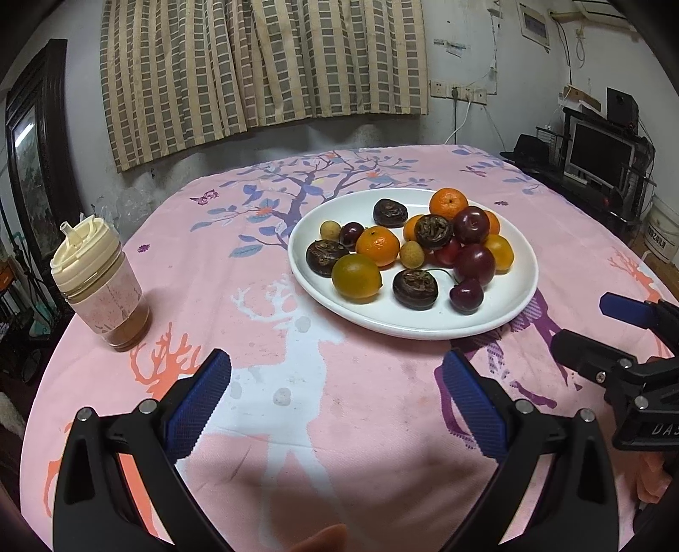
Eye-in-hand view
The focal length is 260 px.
### Find the depth of point (372, 128). (Unit: cm) Digits only.
102.7

### does the checked curtain at (263, 64) exceed 34 centimeters in distance from the camera
True or false?
true

### Using depth, how far is the checked curtain at (263, 64) from the cherry at (466, 296), in cm? Digits only.
107.8

### Estimate the distance that separates point (530, 197) and point (374, 252). (Unit: cm) Digits only.
39.5

